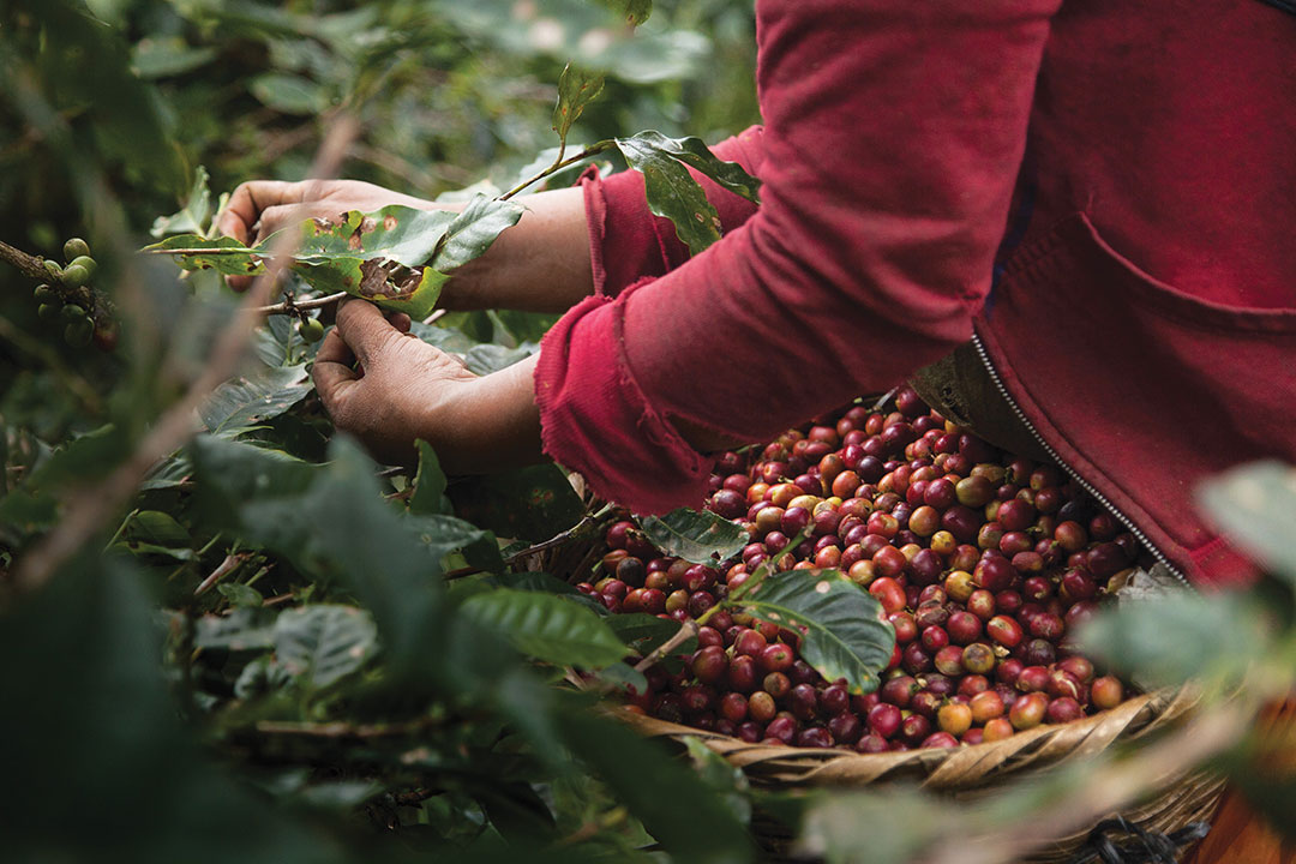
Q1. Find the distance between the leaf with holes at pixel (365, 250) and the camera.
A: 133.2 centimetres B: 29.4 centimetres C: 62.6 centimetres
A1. C

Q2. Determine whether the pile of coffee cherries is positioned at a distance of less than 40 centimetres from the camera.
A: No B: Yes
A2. A

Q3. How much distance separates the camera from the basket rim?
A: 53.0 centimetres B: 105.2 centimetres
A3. A

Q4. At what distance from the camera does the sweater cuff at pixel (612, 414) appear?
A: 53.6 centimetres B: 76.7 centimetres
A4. A

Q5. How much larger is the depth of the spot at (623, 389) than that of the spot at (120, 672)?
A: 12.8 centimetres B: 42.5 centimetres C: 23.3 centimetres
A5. C

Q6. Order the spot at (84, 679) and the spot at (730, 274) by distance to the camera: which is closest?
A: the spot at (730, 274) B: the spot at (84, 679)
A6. B

